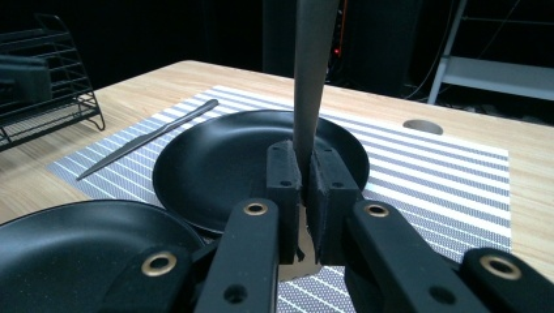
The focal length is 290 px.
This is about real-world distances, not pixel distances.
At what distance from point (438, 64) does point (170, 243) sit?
6.094 ft

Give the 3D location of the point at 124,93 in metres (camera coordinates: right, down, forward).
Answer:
(-0.278, -0.116, 0.518)

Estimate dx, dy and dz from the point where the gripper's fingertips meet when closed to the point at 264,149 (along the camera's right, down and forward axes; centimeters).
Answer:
(-2.2, -1.5, 21.5)

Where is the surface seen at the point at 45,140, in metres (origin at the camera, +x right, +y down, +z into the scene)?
(-0.315, -0.022, 0.384)

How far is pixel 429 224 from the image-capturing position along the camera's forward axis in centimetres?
23.9

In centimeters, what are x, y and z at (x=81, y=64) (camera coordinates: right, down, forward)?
(-24.4, -11.6, 35.3)

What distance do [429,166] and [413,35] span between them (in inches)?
50.37

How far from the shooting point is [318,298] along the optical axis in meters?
0.190

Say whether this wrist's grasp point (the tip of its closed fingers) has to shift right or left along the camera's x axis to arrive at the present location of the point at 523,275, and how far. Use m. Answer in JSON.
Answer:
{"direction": "right", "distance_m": 0.037}

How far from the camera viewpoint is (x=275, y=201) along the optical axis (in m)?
0.076

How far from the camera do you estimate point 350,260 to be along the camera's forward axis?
0.238 ft

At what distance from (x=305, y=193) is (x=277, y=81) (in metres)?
0.463

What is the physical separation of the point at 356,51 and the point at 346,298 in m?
1.863

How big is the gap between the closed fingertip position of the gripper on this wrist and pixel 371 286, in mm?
56

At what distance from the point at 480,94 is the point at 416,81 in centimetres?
39.0

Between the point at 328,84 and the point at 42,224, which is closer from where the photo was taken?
the point at 42,224

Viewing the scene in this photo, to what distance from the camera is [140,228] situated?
0.693ft

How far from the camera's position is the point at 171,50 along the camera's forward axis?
133.4 cm

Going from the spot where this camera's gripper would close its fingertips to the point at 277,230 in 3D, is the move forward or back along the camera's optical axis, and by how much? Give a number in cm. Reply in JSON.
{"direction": "back", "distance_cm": 4.8}

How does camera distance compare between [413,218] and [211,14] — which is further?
[211,14]

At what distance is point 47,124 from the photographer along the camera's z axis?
414mm

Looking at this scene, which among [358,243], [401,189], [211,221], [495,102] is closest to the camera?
[358,243]

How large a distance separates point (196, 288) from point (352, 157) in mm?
250

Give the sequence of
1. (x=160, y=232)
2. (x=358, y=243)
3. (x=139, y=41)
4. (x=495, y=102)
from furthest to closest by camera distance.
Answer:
(x=495, y=102) → (x=139, y=41) → (x=160, y=232) → (x=358, y=243)

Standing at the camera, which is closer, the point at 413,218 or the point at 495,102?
the point at 413,218

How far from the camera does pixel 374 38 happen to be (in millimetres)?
1617

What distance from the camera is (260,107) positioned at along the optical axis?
443mm
